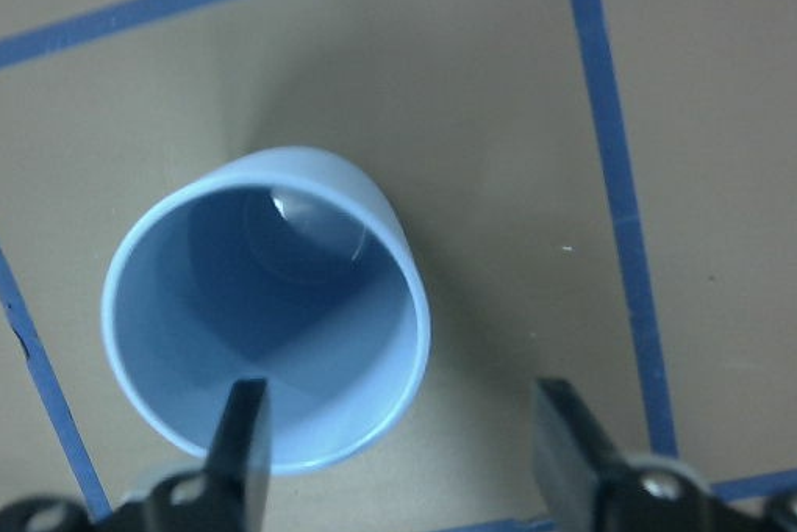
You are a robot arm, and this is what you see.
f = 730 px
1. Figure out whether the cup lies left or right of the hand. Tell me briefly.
Looks like left.
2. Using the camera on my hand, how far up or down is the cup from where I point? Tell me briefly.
Estimate: 3 mm up.
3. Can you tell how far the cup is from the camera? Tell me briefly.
279 mm, roughly.
